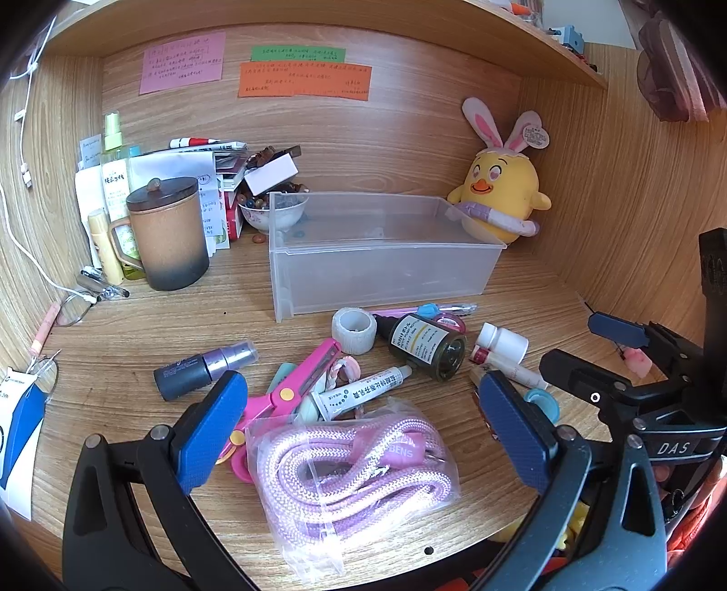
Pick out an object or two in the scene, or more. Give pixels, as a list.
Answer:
- bagged pink rope (355,468)

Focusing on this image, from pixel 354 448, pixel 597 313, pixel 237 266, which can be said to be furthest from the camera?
pixel 237 266

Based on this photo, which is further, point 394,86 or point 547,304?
point 394,86

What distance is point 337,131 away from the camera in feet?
1.327

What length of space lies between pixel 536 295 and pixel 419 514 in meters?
0.340

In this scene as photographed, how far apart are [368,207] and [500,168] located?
0.234 metres

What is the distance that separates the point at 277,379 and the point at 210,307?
13.1 cm

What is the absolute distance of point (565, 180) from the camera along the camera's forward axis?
364 millimetres

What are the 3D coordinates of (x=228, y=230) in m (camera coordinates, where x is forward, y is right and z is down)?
(0.347, -0.186, -0.087)

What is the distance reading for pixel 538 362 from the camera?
0.816 feet

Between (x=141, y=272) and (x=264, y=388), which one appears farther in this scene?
(x=141, y=272)

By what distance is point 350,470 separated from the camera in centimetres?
12.9

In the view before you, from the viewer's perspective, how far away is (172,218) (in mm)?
229

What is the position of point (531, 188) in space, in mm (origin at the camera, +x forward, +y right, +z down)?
(376, 277, -173)

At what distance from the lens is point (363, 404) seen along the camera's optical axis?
198 mm

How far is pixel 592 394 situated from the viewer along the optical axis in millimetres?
90

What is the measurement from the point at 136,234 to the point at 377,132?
39.7 cm

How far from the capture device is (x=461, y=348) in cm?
20.7
